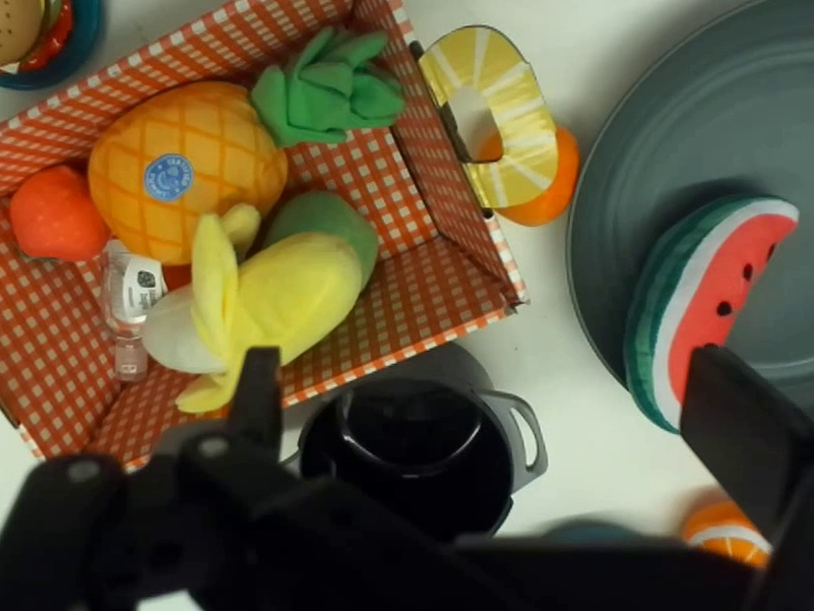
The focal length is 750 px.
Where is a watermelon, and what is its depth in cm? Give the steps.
Location: (710, 254)
Edges: (632, 396), (748, 196)
Apparent span = √((748 - 632)² + (396 - 196)²) = 231 px
Physical span ≈ 12.2 cm
Distance = focal length × physical span / apparent span = 750 × 12.2 / 231 = 39.6 cm
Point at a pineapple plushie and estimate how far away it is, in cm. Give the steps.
Location: (187, 158)
Edges: (104, 220), (382, 47)
Apparent span = √((382 - 104)² + (220 - 47)²) = 327 px
Physical span ≈ 15.5 cm
Distance = focal length × physical span / apparent span = 750 × 15.5 / 327 = 35.6 cm
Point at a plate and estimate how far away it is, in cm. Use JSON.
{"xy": [805, 107], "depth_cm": 40.4}
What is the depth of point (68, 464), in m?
0.107
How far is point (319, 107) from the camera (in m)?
0.364
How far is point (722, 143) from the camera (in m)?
0.413
